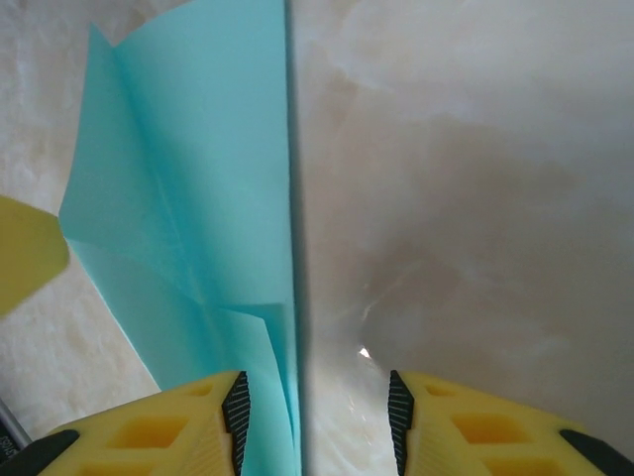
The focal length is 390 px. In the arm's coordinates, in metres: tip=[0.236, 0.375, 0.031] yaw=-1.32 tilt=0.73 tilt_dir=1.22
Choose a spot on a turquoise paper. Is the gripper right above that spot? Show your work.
Turquoise paper: at (174, 213)
Where the gripper would land: (362, 363)
Gap right in the picture ≈ -0.084 m
Gap up in the picture ≈ 0.043 m
Picture right, in the arm's axes = (cos(yaw), sin(yaw)) = (cos(-1.32), sin(-1.32)) = (0.248, -0.969)
Picture up, in the arm's axes = (-sin(yaw), cos(yaw)) = (0.969, 0.248)
Move = gap right · picture right + gap up · picture up = -0.084 · (0.248, -0.969) + 0.043 · (0.969, 0.248) = (0.021, 0.092) m
Target = tip + move = (0.236, 0.375) + (0.021, 0.092) = (0.257, 0.467) m
Length of the move = √(0.021² + 0.092²) = 0.094 m
Lined up (within 0.02 m)? 0.094 ≥ 0.02, so no
